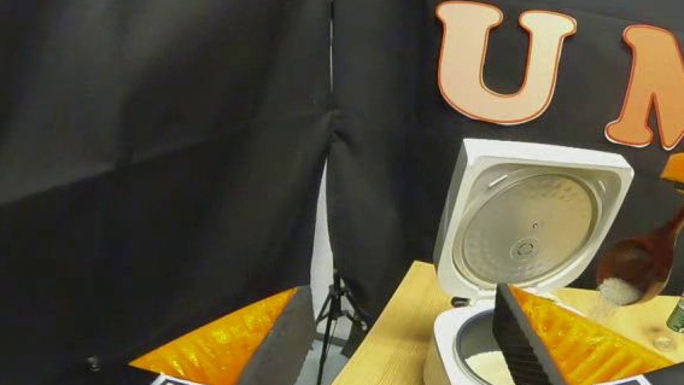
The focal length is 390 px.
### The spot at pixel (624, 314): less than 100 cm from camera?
Yes.

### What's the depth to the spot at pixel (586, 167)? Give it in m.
0.368 m.

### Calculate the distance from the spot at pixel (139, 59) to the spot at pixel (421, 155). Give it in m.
0.729 m.

